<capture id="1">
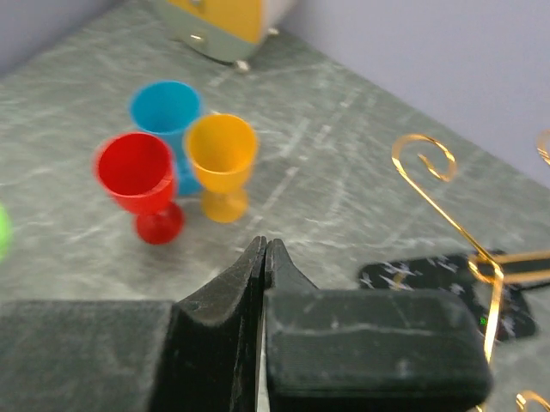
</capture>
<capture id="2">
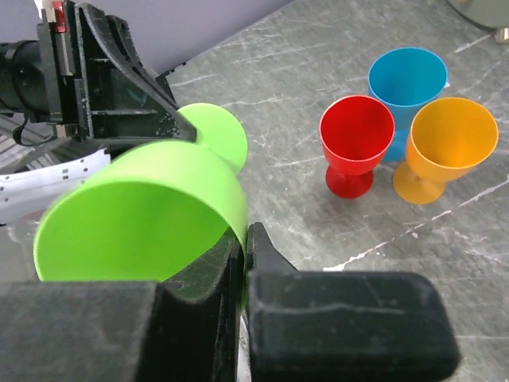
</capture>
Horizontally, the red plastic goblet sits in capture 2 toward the right.
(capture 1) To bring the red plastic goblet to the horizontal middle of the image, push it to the right.
